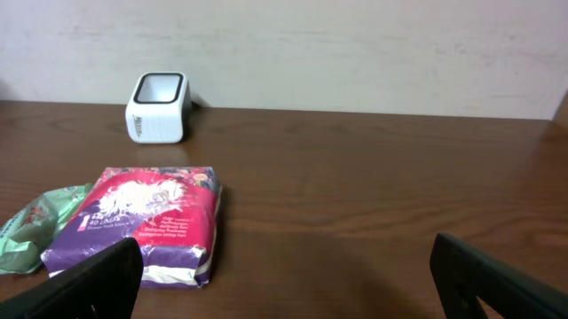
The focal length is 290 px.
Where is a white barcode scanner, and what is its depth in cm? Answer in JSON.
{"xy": [161, 98], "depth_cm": 47.0}
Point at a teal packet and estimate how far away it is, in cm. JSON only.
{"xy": [28, 231], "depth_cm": 25.1}
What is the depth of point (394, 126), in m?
0.560
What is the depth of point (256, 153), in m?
0.460
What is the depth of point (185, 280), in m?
0.243
